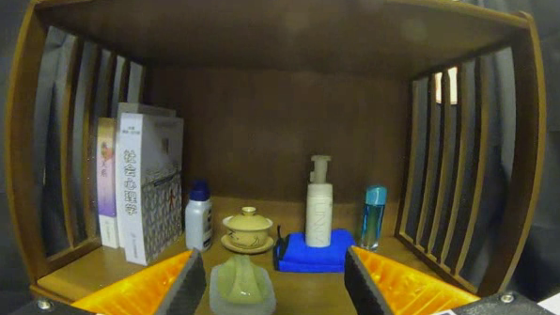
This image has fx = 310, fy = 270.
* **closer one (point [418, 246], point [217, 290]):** Point [217, 290].
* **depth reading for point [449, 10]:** 22.3 cm.
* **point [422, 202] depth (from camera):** 47.5 cm.
